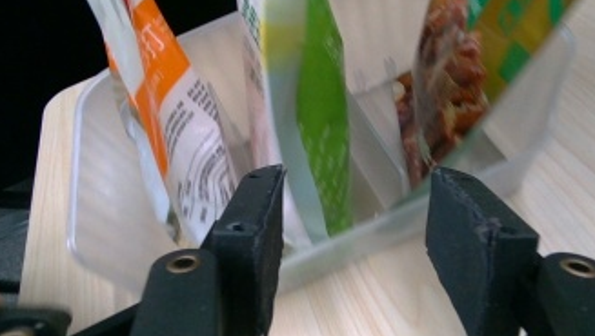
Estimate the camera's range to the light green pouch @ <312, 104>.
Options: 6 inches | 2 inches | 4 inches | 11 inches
6 inches
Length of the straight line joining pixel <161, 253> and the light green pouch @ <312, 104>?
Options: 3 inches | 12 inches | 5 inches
5 inches
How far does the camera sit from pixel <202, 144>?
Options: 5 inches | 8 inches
8 inches
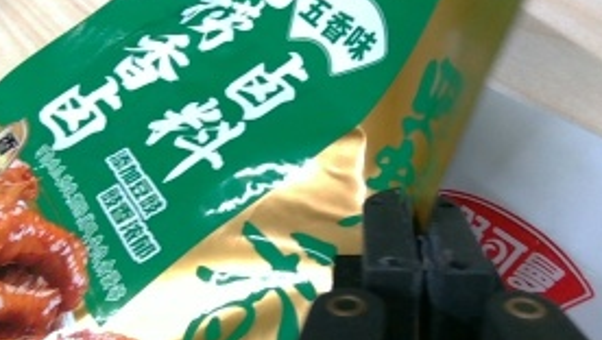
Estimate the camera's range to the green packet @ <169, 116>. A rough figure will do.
6 inches
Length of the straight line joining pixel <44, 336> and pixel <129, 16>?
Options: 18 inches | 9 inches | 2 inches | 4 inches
4 inches
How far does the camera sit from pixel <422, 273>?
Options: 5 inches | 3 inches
3 inches
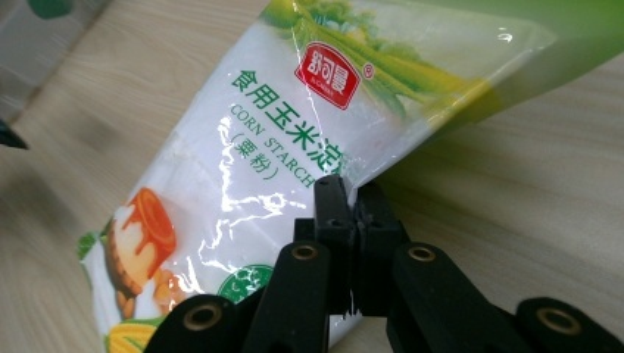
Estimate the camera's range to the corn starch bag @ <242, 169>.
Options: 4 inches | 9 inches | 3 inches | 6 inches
4 inches
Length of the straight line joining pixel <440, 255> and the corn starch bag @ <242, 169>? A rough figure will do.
3 inches
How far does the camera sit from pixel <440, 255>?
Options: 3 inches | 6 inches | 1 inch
3 inches
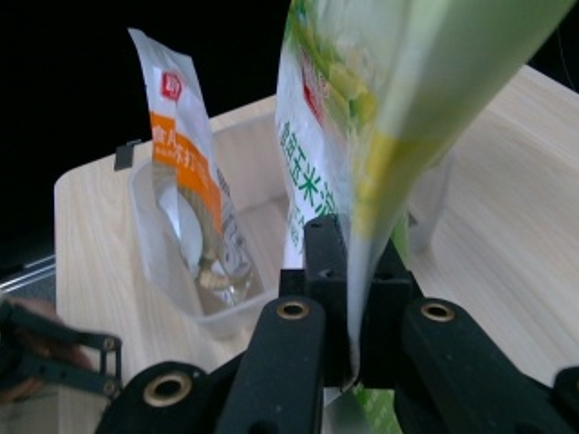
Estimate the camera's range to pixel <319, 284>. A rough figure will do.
3 inches
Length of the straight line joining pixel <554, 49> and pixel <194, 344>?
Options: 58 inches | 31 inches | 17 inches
58 inches
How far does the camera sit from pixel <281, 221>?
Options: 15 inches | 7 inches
15 inches
